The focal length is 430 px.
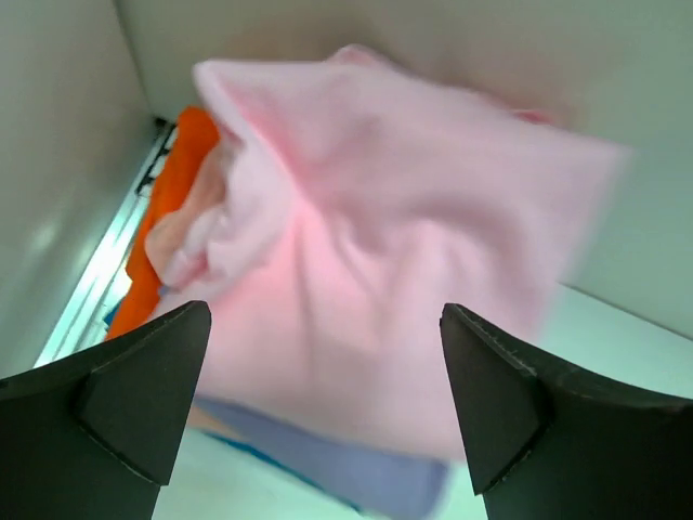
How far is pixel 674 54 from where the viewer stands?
21.8 cm

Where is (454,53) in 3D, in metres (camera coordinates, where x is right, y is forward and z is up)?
(0.069, 0.250, 0.125)

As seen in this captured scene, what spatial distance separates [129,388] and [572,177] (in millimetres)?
236

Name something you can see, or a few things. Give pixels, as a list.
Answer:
- pink shirt (402, 271)

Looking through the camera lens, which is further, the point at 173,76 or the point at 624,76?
the point at 173,76

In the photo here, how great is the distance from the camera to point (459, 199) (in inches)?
9.43

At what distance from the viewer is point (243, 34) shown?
28.1 centimetres

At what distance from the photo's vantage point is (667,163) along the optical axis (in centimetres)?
27.3

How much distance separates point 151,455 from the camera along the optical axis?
0.105m

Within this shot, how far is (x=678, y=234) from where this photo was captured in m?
0.327

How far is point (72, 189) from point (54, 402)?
294 mm

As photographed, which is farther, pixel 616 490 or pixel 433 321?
pixel 433 321

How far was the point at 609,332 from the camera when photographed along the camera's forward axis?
16.88 inches

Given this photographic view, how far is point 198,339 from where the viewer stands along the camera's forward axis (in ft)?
0.459

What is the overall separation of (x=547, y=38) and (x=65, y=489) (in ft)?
0.920

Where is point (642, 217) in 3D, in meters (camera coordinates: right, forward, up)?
(0.233, 0.322, 0.036)

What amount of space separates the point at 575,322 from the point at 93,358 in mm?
442

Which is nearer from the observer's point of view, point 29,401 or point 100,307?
point 29,401
